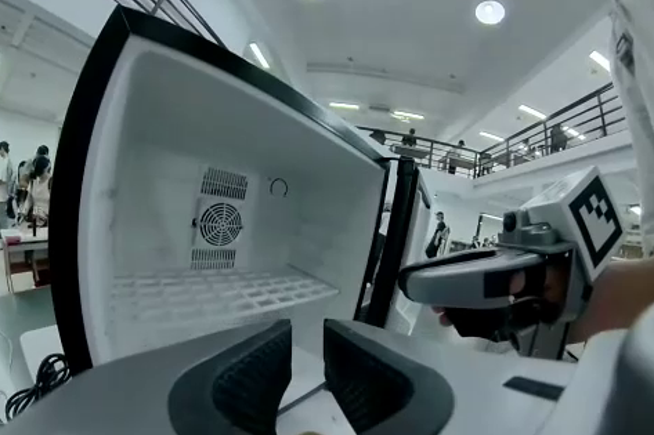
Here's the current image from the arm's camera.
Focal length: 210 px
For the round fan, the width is 3 inches.
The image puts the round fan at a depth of 14 inches.
